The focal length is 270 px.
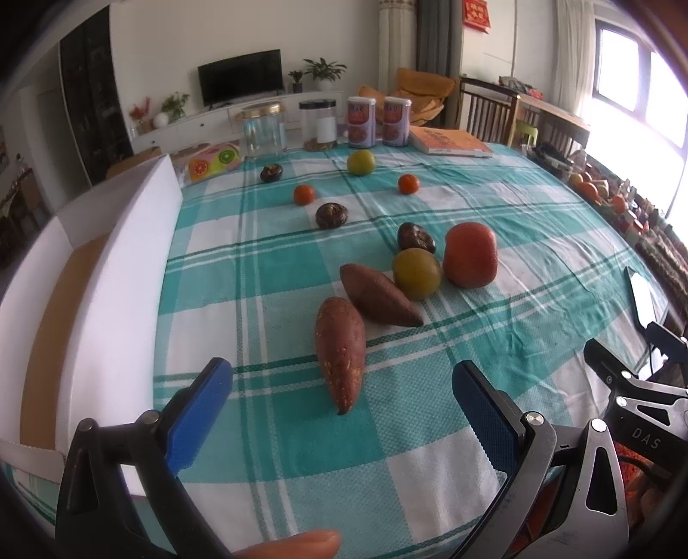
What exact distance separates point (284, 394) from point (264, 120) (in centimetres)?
51.5

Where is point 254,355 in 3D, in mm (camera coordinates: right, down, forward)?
(-76, 63, 220)

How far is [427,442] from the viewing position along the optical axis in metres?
0.16

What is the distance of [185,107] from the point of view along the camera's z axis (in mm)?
2002

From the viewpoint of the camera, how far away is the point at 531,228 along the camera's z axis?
1.148 feet

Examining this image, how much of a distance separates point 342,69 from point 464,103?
52.00 inches

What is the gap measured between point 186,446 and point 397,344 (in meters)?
0.19

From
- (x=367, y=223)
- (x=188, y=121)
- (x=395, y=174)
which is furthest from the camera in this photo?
(x=188, y=121)

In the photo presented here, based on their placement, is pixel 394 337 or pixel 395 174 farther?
pixel 395 174

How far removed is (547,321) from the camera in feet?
0.74

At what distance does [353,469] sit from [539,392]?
0.18 metres

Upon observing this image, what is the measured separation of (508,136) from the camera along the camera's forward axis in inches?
59.92

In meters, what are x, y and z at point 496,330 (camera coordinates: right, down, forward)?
(0.154, 0.045, 0.228)

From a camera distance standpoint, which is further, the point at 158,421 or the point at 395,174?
the point at 395,174

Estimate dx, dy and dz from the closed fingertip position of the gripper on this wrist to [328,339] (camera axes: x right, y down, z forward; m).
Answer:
(-0.009, 0.006, 0.063)

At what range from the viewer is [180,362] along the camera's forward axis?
0.692 ft

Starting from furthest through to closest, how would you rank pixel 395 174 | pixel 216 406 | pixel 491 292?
pixel 395 174 → pixel 491 292 → pixel 216 406

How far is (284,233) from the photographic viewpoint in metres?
0.34

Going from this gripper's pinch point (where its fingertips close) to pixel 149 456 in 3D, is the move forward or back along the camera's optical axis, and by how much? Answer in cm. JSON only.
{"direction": "back", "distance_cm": 8.5}

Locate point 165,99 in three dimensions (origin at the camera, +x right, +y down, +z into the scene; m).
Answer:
(-1.871, -1.971, 1.840)

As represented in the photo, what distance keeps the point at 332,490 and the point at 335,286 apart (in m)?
0.19

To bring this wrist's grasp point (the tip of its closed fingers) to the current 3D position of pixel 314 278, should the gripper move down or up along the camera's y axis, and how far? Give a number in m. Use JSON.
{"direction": "up", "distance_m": 0.042}

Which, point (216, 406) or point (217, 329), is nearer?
point (216, 406)

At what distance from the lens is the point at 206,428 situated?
3.10 inches

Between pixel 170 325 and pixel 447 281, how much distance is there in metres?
0.30

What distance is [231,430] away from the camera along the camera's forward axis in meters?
0.17

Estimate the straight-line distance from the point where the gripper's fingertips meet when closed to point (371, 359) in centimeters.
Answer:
9.2
